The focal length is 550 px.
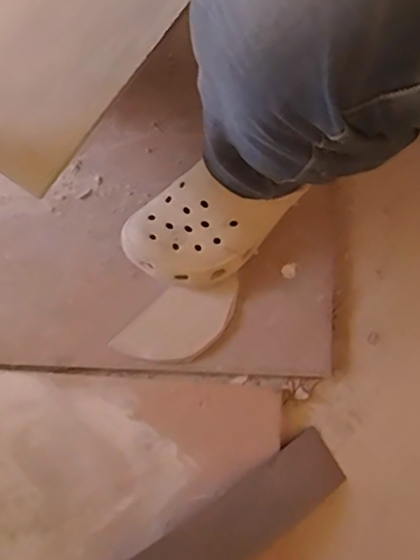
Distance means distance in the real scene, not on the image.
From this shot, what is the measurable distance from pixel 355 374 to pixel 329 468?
0.105m

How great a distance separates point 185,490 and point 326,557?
0.191 metres

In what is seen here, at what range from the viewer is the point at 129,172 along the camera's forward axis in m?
0.654

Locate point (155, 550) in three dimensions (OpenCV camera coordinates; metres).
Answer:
(-0.055, 0.278, 0.585)

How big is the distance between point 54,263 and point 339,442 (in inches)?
14.99

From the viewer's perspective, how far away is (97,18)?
1.483 ft

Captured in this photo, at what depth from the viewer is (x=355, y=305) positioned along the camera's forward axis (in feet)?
2.070

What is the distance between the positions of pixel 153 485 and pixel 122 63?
1.393ft

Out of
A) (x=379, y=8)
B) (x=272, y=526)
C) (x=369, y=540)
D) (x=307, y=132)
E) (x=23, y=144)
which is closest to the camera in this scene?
(x=379, y=8)

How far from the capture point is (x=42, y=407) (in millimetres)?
629

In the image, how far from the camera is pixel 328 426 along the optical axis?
2.053 ft

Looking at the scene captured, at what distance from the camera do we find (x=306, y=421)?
617mm

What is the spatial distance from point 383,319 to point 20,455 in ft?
1.407

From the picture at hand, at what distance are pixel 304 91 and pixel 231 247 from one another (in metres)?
0.398

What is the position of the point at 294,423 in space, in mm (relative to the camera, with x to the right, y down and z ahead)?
(94, 160, 615)

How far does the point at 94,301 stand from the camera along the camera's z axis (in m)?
0.636

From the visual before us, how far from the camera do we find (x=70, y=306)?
637 millimetres

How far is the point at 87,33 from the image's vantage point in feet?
1.481

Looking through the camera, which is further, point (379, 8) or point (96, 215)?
point (96, 215)

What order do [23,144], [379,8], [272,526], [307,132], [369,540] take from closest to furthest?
[379,8]
[307,132]
[23,144]
[272,526]
[369,540]

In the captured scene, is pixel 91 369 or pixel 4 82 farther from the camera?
pixel 91 369

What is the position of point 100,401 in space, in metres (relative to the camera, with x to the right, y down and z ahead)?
(-0.120, 0.133, 0.623)

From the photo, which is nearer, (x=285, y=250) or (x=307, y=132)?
(x=307, y=132)
